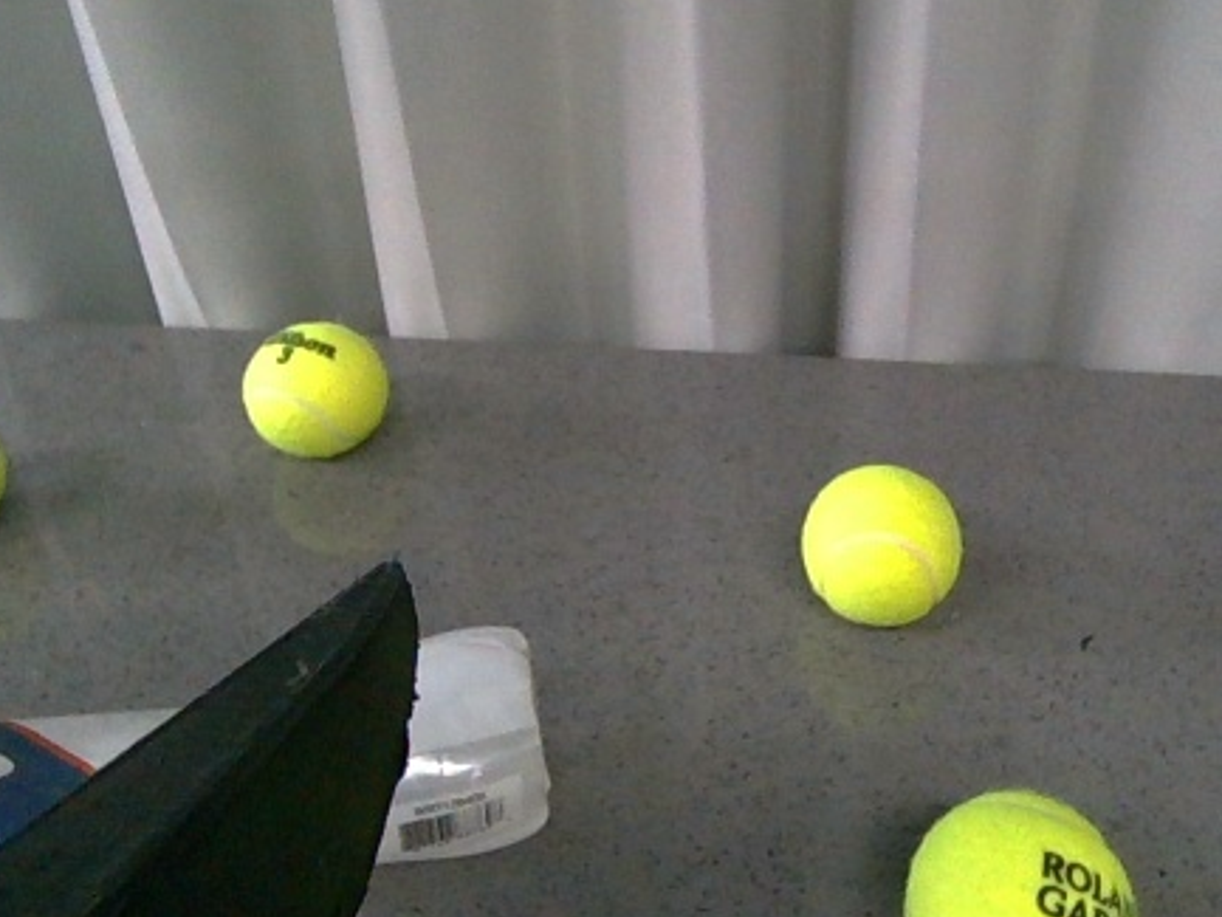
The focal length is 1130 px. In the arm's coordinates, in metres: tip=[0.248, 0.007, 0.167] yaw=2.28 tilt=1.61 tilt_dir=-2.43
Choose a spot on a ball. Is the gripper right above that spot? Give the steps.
Ball: at (1020, 901)
Where the gripper would land: below the picture
Error right in the picture ~ 0.054 m
Error up in the picture ~ 0.123 m
Picture right, in the arm's axes = (cos(yaw), sin(yaw)) = (cos(2.28), sin(2.28)) = (-0.651, 0.759)
Picture up, in the arm's axes = (-sin(yaw), cos(yaw)) = (-0.759, -0.651)
Move = error right * picture right + error up * picture up = 0.054 * (-0.651, 0.759) + 0.123 * (-0.759, -0.651) = (-0.129, -0.039) m
Goal = tip + move = (0.248, 0.007) + (-0.129, -0.039) = (0.119, -0.032) m
Length of the move = sqrt((-0.129)**2 + (-0.039)**2) = 0.135 m
Lined up (within 0.02 m)? 0.135 >= 0.02, so no
